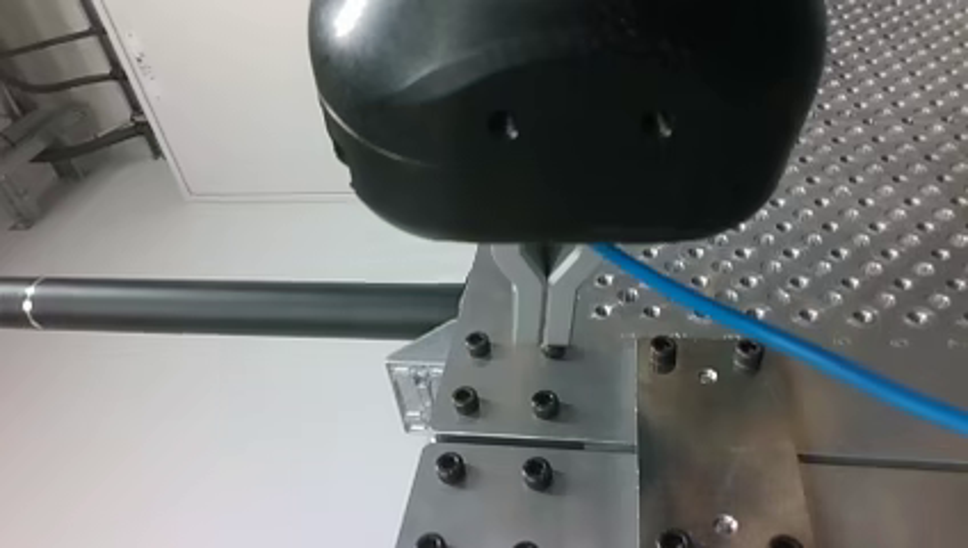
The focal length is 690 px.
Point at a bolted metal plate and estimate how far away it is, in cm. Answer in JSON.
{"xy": [485, 512], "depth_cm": 22.5}
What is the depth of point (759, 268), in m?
0.303
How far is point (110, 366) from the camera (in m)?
1.343
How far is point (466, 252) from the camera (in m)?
1.467
